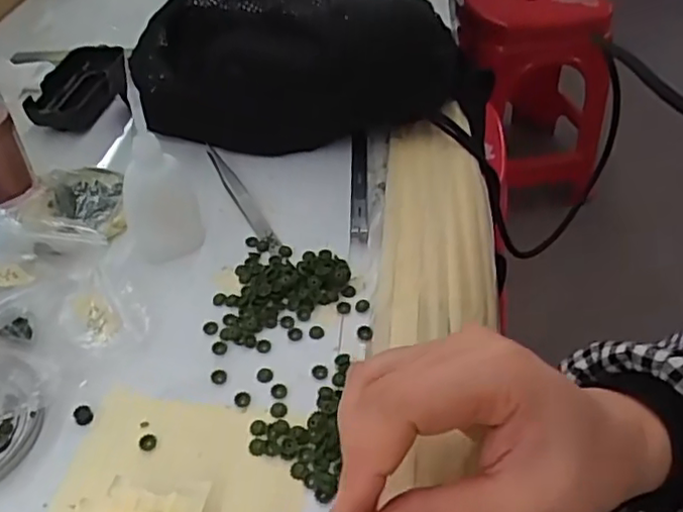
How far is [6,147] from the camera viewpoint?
39.9cm

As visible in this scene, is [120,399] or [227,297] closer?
[120,399]

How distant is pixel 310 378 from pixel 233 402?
0.133 feet

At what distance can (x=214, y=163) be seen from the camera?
0.449m

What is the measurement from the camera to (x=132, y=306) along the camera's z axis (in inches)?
13.70

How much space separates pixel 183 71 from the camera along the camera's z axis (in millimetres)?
435

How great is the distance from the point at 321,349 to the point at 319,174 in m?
0.153

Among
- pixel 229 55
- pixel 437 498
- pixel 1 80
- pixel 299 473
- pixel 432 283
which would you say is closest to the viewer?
pixel 437 498

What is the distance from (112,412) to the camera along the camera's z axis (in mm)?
303

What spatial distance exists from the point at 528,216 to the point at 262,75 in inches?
43.76

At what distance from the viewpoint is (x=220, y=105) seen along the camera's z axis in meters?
0.434

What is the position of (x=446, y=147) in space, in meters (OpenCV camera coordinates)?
(0.075, -0.079, 0.459)

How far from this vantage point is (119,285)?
362 mm

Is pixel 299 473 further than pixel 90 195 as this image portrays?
No

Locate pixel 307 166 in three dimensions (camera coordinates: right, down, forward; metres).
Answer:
(-0.025, -0.066, 0.453)

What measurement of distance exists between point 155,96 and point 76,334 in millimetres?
182

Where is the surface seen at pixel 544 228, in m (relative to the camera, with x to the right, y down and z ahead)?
(0.452, -0.062, 1.441)

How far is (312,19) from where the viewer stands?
1.399ft

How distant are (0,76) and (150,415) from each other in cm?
40.3

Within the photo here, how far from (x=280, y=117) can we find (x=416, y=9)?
0.118 m

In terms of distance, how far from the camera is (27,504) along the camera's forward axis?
0.897 ft

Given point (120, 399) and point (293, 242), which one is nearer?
point (120, 399)

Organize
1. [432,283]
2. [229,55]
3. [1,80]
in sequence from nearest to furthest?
[432,283] → [229,55] → [1,80]
